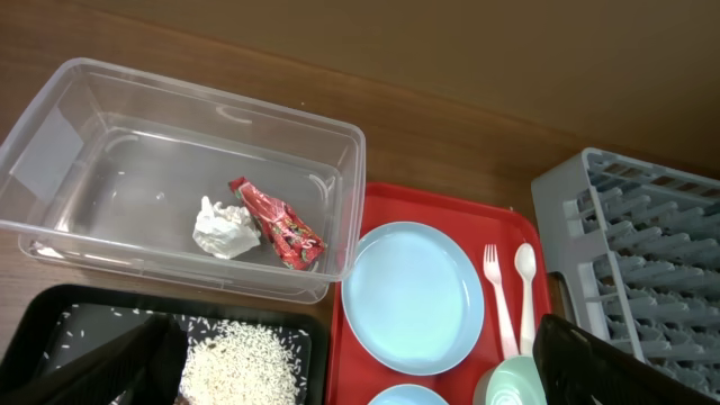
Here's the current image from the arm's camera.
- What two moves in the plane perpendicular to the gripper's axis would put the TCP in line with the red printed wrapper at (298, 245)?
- left by 7.5 centimetres, down by 16.5 centimetres
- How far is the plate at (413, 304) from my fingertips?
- approximately 37.7 centimetres
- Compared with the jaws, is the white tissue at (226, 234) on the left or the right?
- left
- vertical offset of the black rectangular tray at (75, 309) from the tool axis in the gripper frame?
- down by 17.9 centimetres
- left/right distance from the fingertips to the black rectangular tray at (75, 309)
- left by 28.1 centimetres
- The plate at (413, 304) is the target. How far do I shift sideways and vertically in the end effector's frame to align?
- right by 6.5 centimetres, down by 24.0 centimetres
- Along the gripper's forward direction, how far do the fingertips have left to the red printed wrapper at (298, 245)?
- approximately 29.8 centimetres
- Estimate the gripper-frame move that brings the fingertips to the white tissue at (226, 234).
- left by 13.9 centimetres, down by 12.2 centimetres, forward by 25.2 centimetres
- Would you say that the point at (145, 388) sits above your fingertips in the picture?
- no
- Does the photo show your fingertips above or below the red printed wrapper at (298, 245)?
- below
